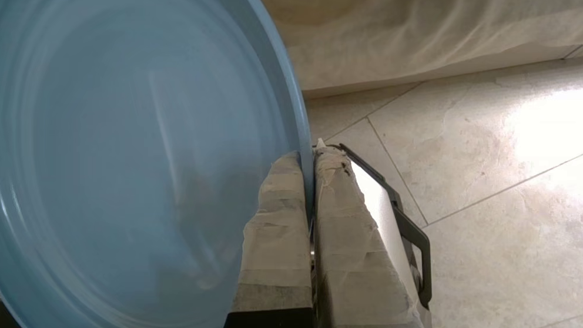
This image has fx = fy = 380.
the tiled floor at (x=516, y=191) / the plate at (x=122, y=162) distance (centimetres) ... 96
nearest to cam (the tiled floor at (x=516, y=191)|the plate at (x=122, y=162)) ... plate
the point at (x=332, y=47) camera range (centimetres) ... 62
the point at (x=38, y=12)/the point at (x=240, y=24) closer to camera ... point at (x=240, y=24)
